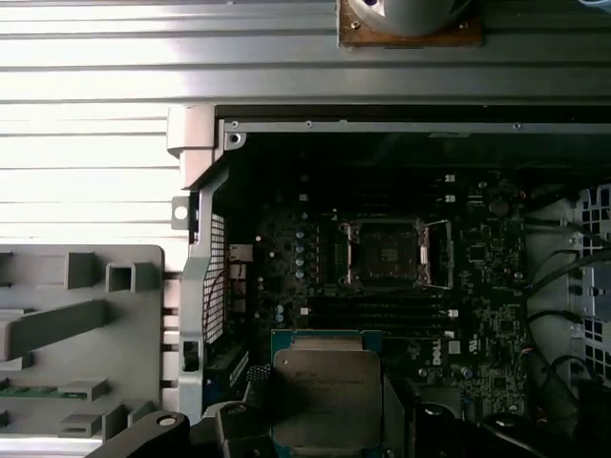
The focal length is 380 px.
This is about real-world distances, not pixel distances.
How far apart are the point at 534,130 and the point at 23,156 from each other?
0.51 metres

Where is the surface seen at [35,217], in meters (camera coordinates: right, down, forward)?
(-0.307, -0.018, 0.430)

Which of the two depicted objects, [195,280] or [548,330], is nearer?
[195,280]

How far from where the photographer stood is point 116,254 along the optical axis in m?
0.42

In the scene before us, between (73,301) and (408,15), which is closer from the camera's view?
(408,15)

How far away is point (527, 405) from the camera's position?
38.2 cm

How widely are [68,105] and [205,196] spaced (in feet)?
0.96

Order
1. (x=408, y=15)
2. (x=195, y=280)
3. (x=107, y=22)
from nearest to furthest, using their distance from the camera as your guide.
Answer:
(x=195, y=280) < (x=408, y=15) < (x=107, y=22)

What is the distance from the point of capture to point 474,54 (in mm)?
425

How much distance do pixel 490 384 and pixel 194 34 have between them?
50.3 centimetres

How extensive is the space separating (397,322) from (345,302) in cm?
5.7

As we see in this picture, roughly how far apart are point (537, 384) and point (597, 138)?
0.26 m

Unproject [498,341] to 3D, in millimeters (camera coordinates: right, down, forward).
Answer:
(201, 112, 388)

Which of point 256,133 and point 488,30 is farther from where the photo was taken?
point 488,30

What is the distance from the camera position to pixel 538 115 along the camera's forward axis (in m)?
0.25

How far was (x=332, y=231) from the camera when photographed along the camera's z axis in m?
0.40

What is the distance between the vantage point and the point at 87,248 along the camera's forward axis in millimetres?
423

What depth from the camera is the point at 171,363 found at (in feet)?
1.36

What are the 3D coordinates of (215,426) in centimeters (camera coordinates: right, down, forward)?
(-2.5, 5.6, 10.8)

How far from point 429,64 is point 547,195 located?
19.4 cm

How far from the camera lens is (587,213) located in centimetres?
38.9

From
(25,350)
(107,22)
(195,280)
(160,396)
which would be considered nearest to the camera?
(195,280)

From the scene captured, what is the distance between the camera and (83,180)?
431 mm
